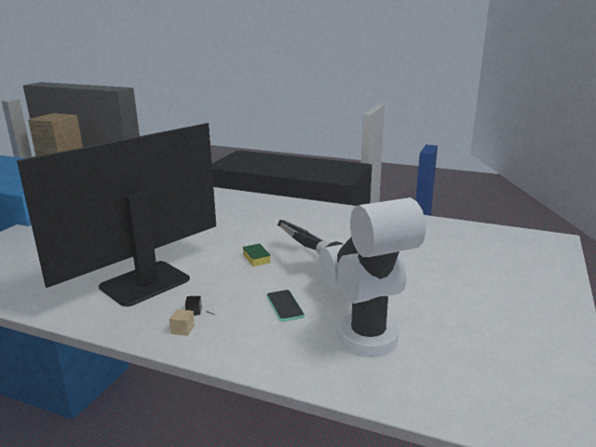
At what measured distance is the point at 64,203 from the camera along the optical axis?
1.285m

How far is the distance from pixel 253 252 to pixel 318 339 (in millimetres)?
454

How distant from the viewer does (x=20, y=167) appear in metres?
1.190

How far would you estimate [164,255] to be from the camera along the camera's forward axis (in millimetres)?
1694

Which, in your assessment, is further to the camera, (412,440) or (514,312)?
(514,312)

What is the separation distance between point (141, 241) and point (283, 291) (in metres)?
0.417

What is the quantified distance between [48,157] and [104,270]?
1.571 feet

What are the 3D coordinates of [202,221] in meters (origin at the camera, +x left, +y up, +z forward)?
(0.294, 0.007, 1.613)

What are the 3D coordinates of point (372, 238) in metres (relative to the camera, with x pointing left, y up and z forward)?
(-0.147, -0.030, 1.037)

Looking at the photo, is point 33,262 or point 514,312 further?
point 33,262

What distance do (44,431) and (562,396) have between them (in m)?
2.057

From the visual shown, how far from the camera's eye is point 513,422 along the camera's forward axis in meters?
1.016

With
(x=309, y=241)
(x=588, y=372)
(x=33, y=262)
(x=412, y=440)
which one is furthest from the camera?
(x=33, y=262)

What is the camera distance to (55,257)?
130.5cm

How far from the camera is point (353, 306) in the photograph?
1.219 meters

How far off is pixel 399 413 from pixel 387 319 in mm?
279

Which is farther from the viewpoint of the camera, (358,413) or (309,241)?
(309,241)

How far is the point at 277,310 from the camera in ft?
4.505

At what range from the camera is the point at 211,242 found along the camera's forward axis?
1.782 m

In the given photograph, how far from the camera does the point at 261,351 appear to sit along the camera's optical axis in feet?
4.025

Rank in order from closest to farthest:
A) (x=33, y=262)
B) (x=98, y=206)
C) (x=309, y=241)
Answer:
(x=98, y=206), (x=309, y=241), (x=33, y=262)

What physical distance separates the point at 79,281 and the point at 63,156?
0.446 meters

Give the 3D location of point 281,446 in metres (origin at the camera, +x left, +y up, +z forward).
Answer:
(0.067, -0.912, 2.142)
